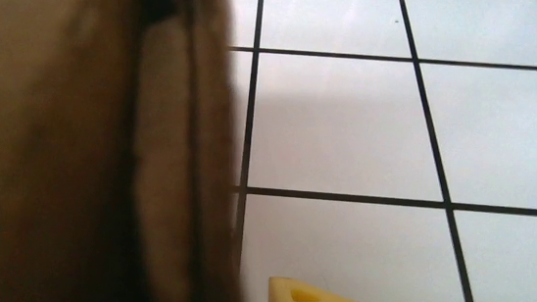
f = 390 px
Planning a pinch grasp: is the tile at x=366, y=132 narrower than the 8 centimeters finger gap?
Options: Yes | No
No
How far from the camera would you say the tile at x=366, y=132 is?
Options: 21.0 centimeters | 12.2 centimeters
21.0 centimeters
